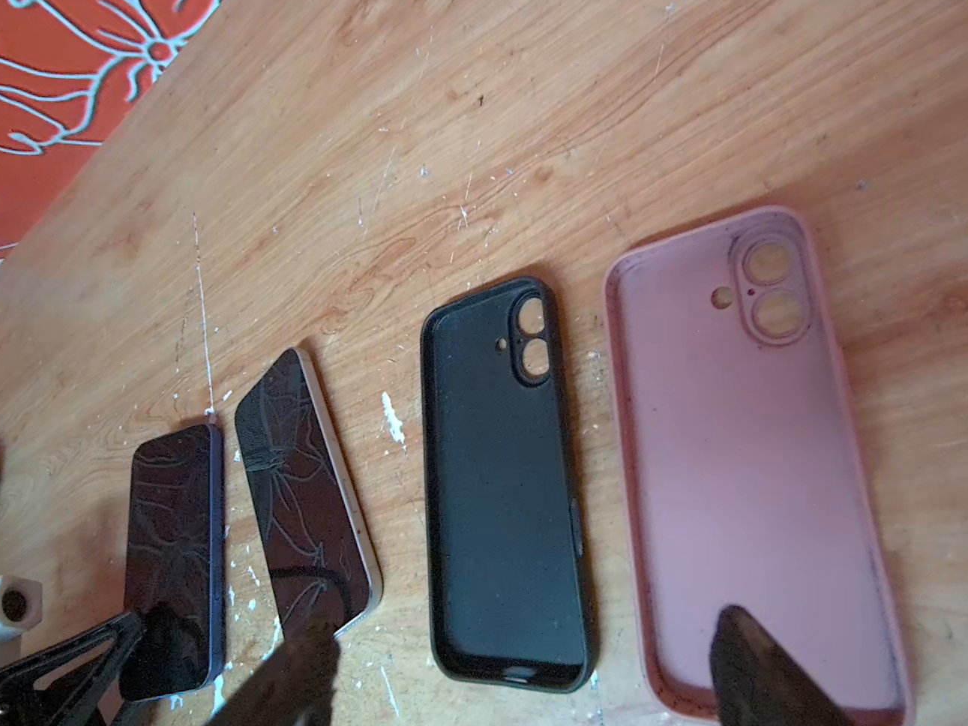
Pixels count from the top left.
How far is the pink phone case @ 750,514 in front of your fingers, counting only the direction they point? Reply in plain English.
6.3cm along the approach axis.

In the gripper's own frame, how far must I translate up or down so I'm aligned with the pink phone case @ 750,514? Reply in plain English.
You'd move 3.1cm down.

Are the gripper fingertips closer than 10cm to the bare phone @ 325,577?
No

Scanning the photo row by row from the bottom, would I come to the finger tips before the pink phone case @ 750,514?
Yes.

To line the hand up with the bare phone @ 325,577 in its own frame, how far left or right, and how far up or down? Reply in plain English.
It's 10.3cm left and 12.0cm down in the gripper's frame.

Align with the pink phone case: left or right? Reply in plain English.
Confirmed: right.

